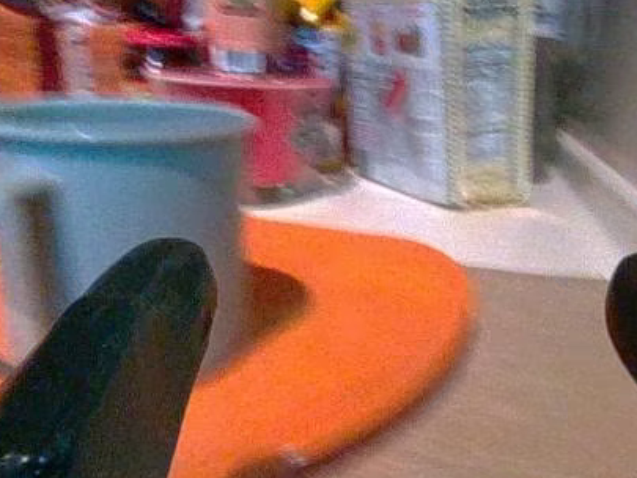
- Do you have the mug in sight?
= yep
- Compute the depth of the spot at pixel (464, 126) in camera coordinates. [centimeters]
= 41.6
